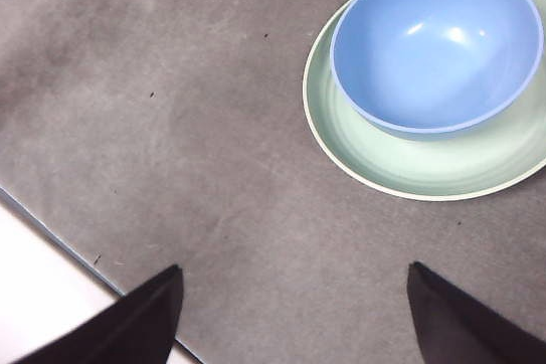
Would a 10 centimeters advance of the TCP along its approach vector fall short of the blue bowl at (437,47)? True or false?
true
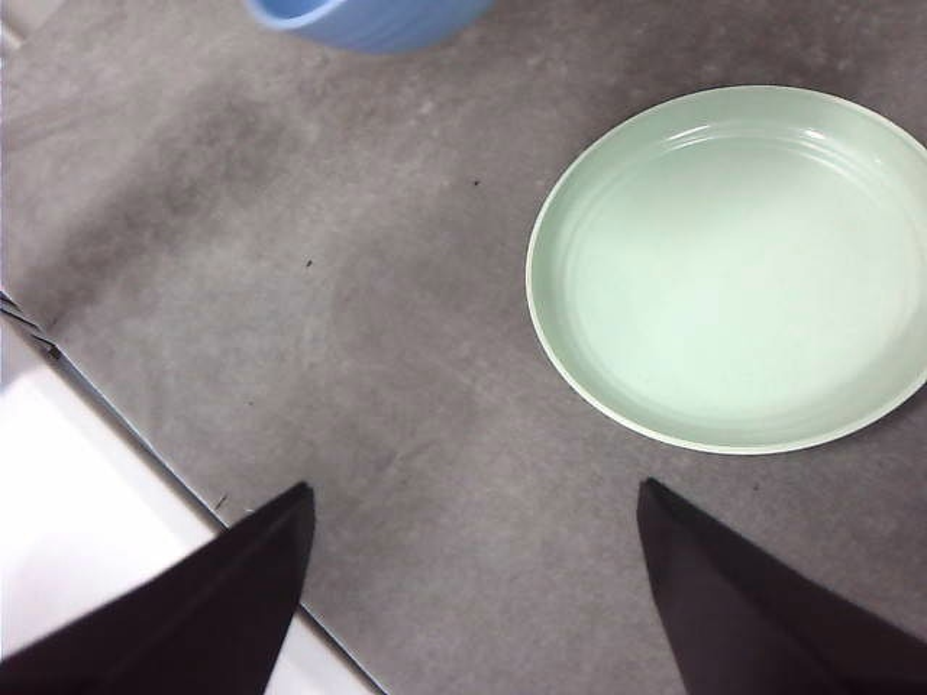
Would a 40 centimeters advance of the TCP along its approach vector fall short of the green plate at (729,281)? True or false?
false
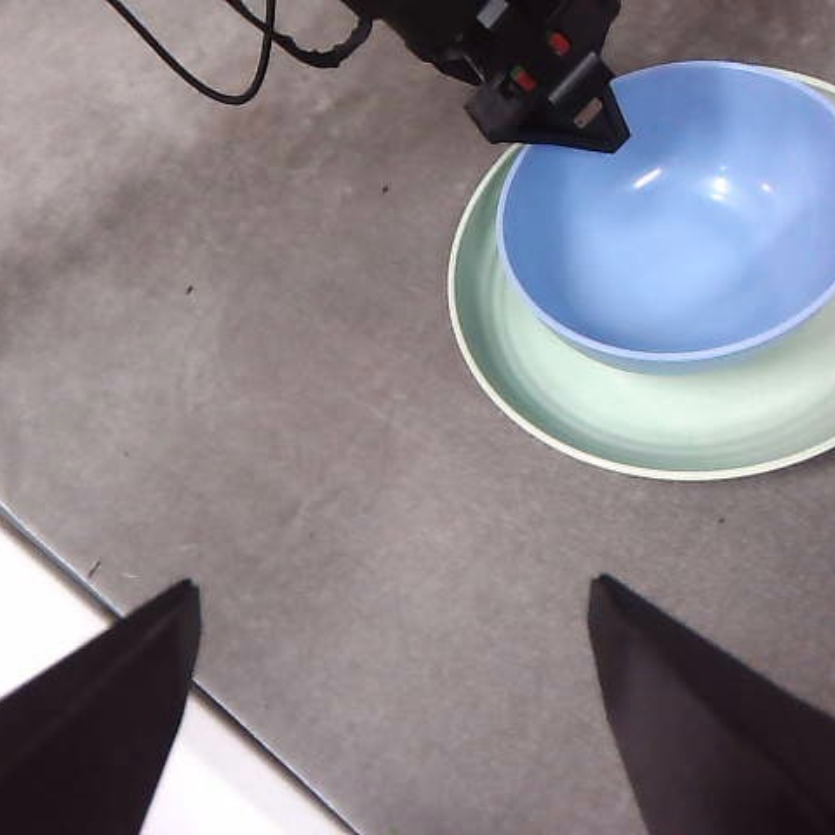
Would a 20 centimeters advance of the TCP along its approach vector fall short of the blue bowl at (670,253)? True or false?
true
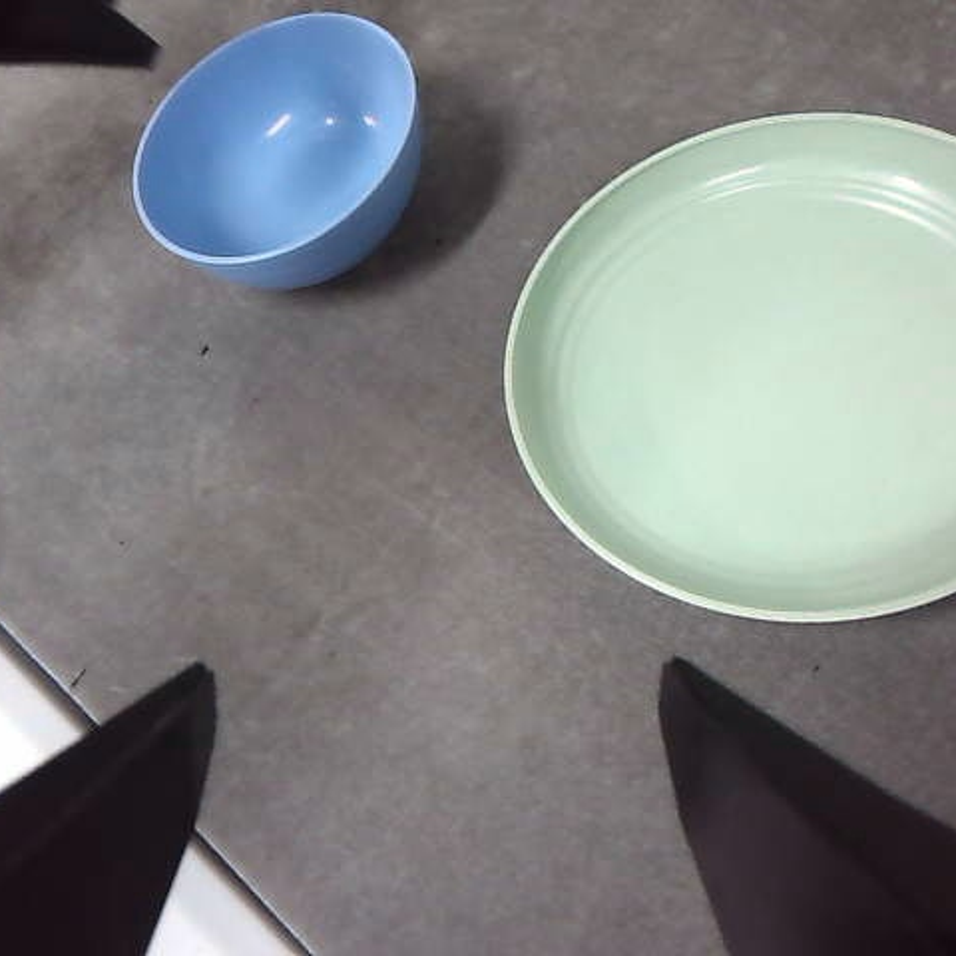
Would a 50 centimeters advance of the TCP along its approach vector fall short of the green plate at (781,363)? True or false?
false
